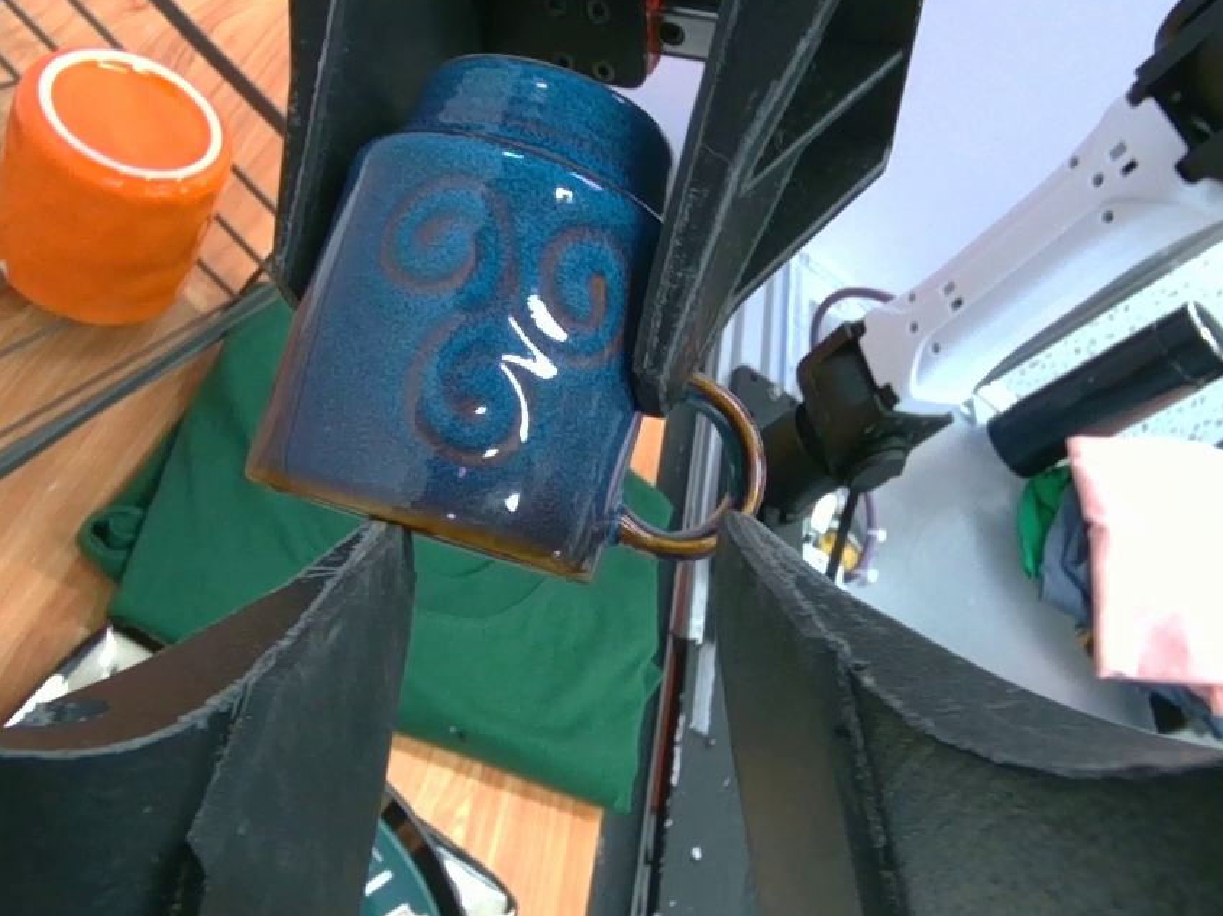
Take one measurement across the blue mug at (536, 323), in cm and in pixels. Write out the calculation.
Physical size: about 7.8 cm
Edge pixels: (467, 547), (610, 90)
Apparent size = sqrt((610 - 467)^2 + (547 - 90)^2) = 479 px
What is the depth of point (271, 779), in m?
0.07
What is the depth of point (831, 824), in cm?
7.9
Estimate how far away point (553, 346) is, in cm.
14.3
